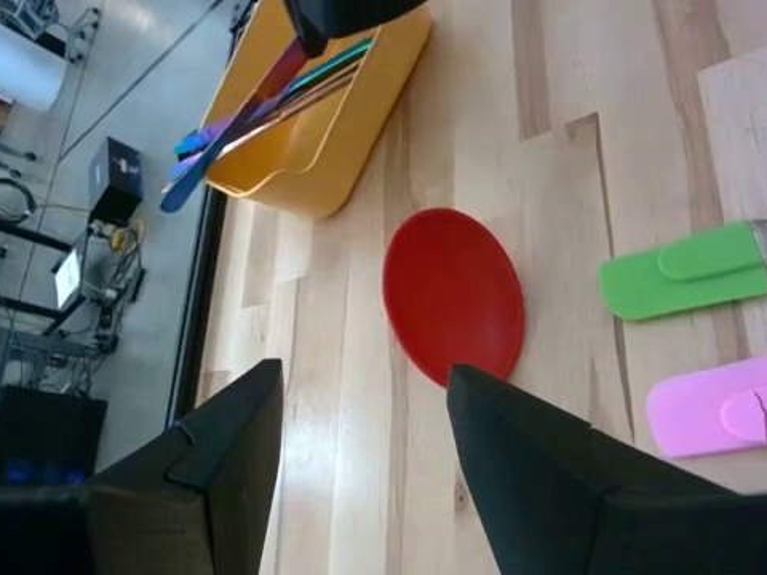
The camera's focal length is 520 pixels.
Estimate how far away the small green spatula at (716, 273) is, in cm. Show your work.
True span ≈ 3.0 cm
Edge pixels: (708, 230), (722, 301)
Apparent span = √((722 - 708)² + (301 - 230)²) = 72 px
Distance from the camera = focal length · true span / apparent span = 520 · 3.0 / 72 = 21.7 cm
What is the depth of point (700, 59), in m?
0.243
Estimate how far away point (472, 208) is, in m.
0.315
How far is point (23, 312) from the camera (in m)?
3.107
